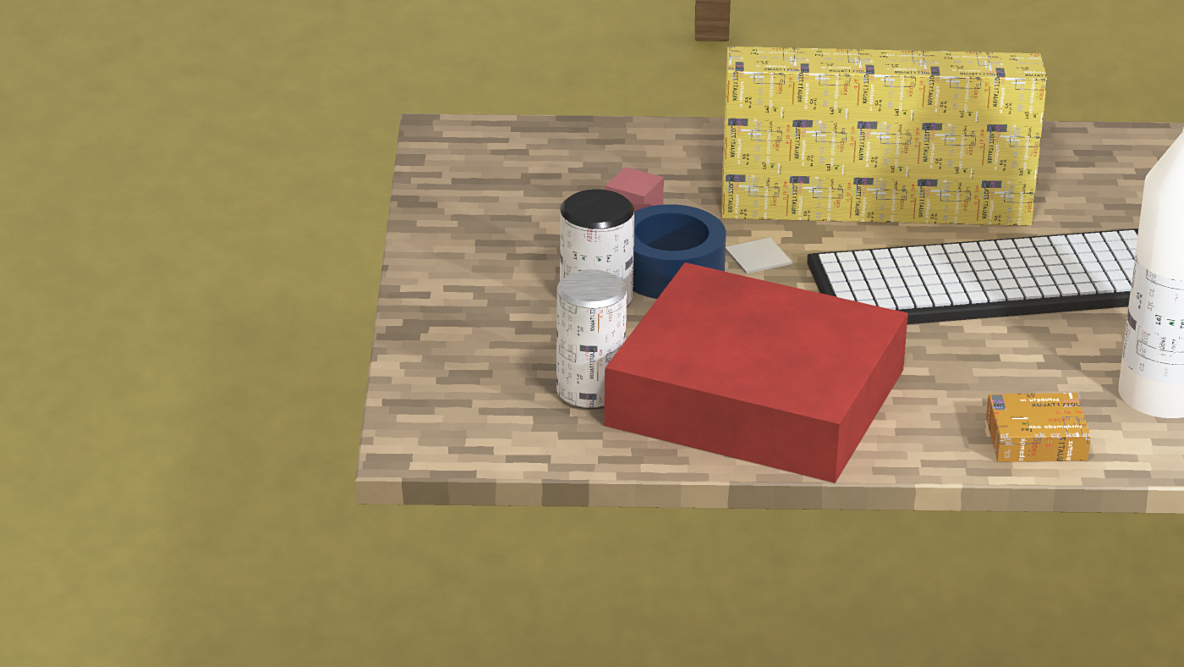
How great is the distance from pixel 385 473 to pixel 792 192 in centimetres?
61.9

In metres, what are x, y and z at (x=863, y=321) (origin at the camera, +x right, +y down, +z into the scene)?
(0.262, -0.012, 2.846)

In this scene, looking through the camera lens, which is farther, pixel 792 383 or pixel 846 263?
pixel 846 263

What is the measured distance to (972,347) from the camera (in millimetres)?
2933

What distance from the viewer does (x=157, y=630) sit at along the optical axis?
3.625m

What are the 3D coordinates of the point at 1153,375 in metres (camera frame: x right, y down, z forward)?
(0.535, 0.040, 2.812)

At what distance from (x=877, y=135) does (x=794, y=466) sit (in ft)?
1.581

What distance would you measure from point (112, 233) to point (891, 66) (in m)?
1.713

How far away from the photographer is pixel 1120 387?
2.859m

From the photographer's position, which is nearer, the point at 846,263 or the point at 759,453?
the point at 759,453

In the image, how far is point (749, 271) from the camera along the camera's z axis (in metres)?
3.046

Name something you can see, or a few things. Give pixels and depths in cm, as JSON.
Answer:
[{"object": "tile", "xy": [758, 255], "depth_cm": 307.1}]

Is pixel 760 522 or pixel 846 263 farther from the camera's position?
pixel 760 522

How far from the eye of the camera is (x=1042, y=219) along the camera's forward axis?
3144 millimetres

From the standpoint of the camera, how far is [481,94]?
4.798m

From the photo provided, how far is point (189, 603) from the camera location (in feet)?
12.040

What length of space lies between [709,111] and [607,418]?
2010mm

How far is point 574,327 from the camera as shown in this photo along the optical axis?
109.62 inches
